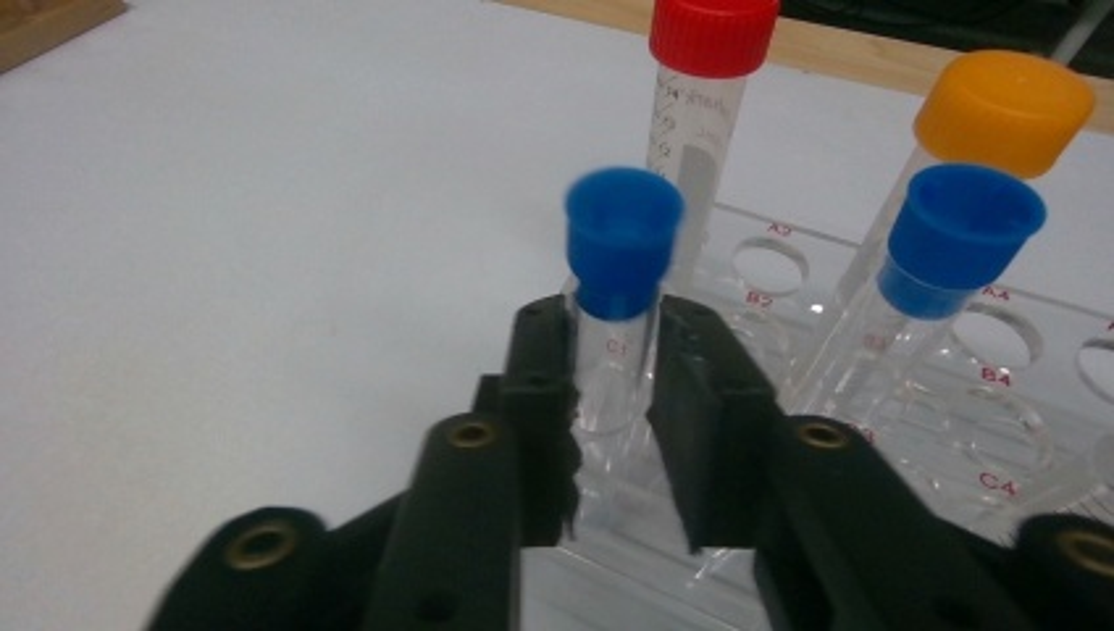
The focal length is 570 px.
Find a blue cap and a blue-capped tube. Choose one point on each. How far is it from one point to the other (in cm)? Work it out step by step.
Blue cap: pixel (623, 206), depth ≈ 7.0 cm
Blue-capped tube: pixel (973, 211), depth ≈ 7.7 cm
Difference in the image plane ≈ 4.9 cm
Depth difference = 7.7 - 7.0 = 0.7 cm
Straight-line distance = √(difference in the image plane² + depth difference²) = √(4.9² + 0.7²) = 4.9 cm
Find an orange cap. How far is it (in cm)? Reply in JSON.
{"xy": [1007, 106], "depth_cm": 8.4}
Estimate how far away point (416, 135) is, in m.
0.277
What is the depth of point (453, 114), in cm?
28.6
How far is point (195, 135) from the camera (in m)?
0.279
